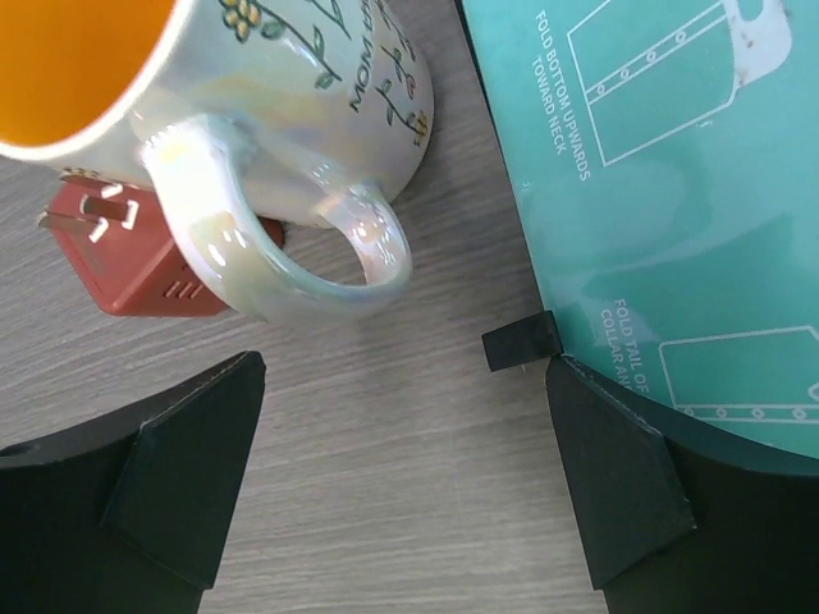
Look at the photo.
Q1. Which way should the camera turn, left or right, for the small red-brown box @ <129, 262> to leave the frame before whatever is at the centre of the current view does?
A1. Right

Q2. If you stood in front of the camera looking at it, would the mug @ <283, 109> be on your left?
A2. No

